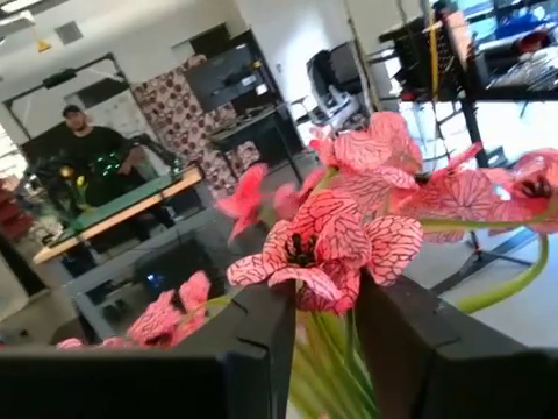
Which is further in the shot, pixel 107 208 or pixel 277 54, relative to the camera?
pixel 277 54

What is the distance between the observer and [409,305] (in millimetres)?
73

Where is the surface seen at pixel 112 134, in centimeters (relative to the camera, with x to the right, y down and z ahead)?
(-135.4, -61.0, 309.2)

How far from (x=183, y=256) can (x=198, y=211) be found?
0.37 meters

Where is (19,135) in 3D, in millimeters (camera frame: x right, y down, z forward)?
(-2403, -683, 3525)

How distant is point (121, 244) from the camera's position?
2.76 meters

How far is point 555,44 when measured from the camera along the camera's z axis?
179.2 centimetres

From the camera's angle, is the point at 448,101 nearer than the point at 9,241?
Yes

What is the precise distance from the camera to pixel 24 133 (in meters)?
3.52

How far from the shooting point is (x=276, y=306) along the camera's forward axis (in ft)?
0.24

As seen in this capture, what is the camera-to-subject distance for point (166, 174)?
2947mm

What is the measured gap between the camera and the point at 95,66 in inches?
140.74

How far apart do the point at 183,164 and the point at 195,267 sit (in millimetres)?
852

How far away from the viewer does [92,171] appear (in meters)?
3.03

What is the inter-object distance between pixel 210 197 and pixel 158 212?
0.39m

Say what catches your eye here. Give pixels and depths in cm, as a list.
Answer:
- pink bloom [327, 243]: 10.2 cm

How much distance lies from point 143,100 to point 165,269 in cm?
146.5

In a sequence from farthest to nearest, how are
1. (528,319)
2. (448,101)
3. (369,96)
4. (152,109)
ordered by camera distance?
1. (369,96)
2. (152,109)
3. (448,101)
4. (528,319)
